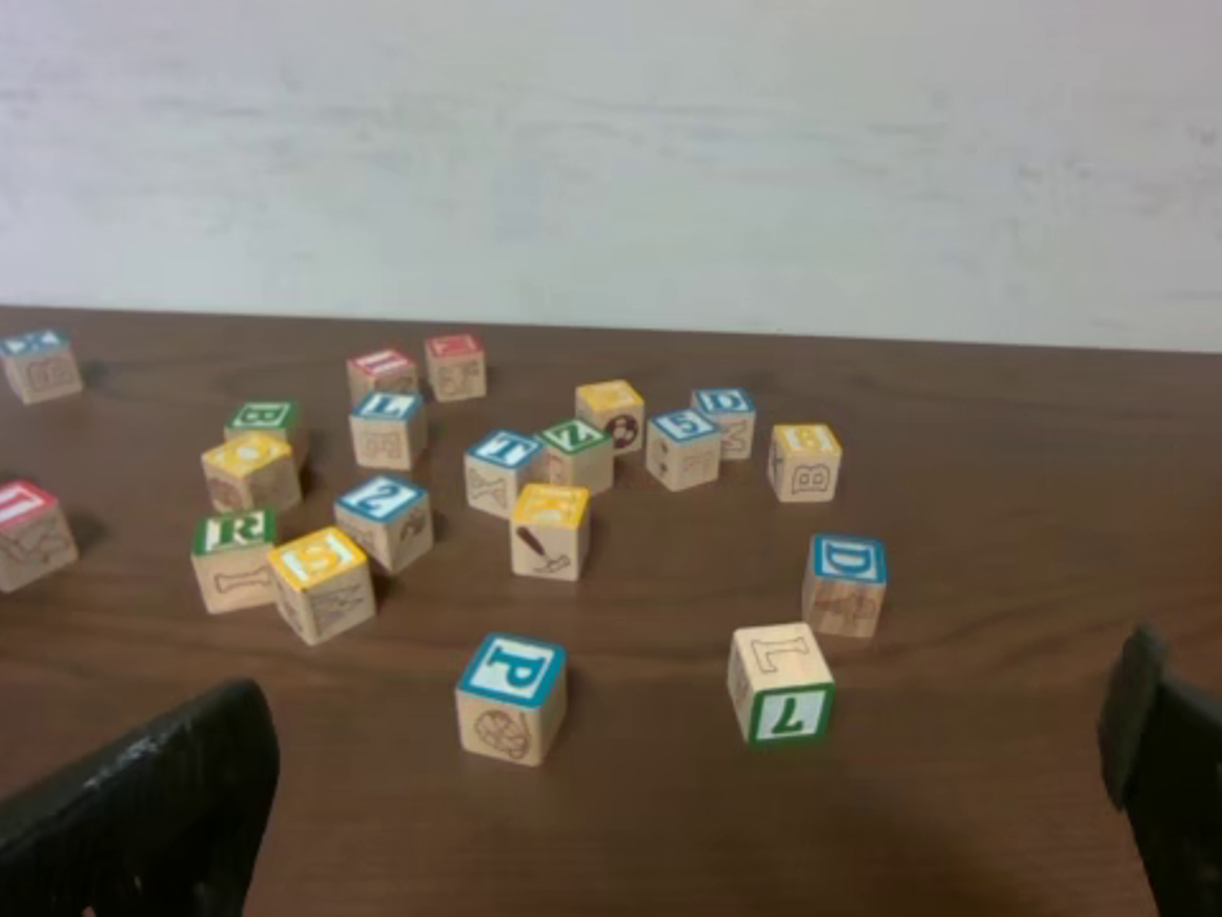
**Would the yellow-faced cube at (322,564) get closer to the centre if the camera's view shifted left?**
yes

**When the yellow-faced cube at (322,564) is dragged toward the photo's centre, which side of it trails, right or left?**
left

